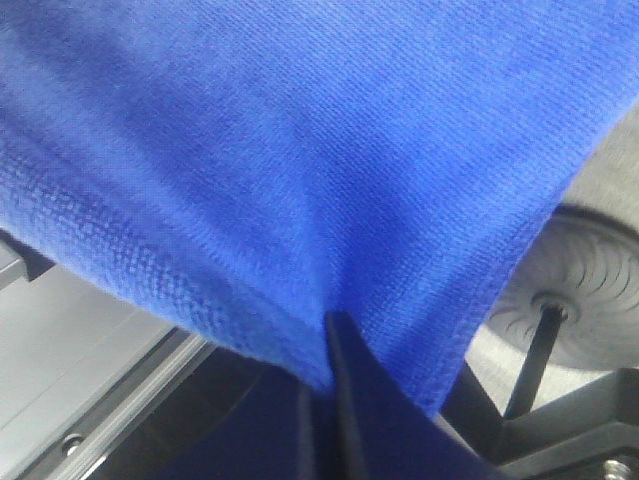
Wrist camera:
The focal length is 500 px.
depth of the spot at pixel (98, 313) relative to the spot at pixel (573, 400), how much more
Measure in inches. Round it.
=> 6
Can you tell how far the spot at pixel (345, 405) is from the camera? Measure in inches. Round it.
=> 3
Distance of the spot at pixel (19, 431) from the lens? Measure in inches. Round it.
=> 12
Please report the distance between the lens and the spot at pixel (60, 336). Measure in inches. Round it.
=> 13
